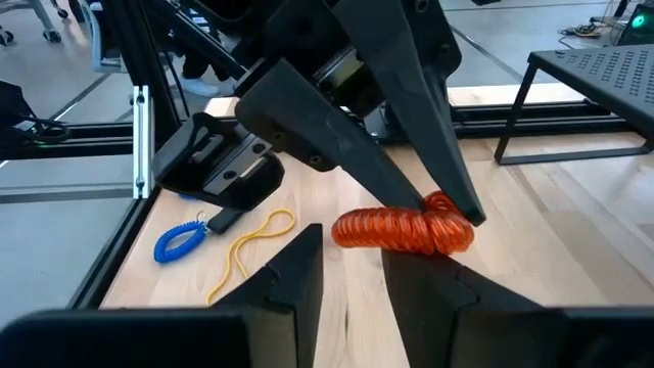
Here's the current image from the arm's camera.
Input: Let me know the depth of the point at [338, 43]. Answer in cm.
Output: Estimated at 13.1 cm.
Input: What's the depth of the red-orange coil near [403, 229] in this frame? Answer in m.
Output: Estimated at 0.090 m.
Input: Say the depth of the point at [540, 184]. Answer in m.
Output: About 0.429 m.
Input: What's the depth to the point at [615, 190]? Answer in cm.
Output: Its depth is about 41.5 cm.
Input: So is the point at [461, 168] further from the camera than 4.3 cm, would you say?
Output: yes
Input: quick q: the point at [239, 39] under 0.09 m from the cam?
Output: no
